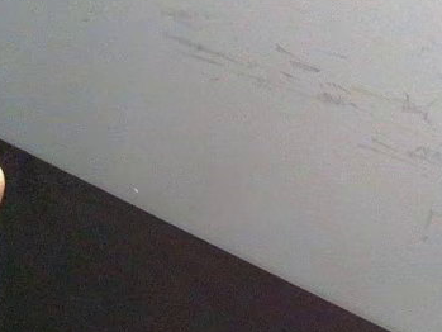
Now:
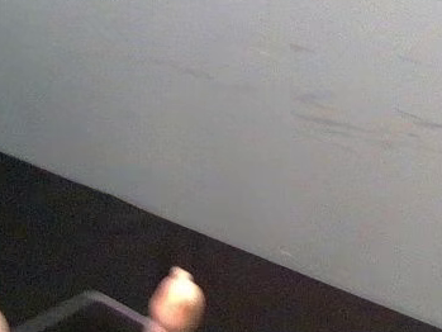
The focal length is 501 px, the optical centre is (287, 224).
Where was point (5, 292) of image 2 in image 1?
out of view
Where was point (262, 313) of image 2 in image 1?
[99, 249]
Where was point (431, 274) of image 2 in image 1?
[287, 225]
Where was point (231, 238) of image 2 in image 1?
[72, 166]
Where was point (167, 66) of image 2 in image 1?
out of view
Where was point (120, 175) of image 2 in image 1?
out of view
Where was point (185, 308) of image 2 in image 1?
out of view
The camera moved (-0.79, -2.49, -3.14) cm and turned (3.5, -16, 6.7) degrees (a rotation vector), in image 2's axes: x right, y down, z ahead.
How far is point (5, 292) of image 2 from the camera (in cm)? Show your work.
In image 1: out of view, so can't triangulate
Estimated depth ≈ 43.3 cm
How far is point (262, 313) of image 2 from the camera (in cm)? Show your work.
In image 1: (99, 249)
Lens distortion: small
Corrected for the turn = (99, 249) rotated by (-3.5, 16, -6.7) degrees = (252, 290)
Disparity in y = 290 − 313 = -23 px
Pixels from centre = 290 − 224 = 66 px
Depth = (focal length × move down − pixels from centre × move ahead) ÷ disparity = (501 × (-2.49) − 66 × (-3.14)) ÷ (-23) = (-1247.49 − (-207.24)) ÷ (-23) = -1040.25 ÷ (-23) = 45.2 cm
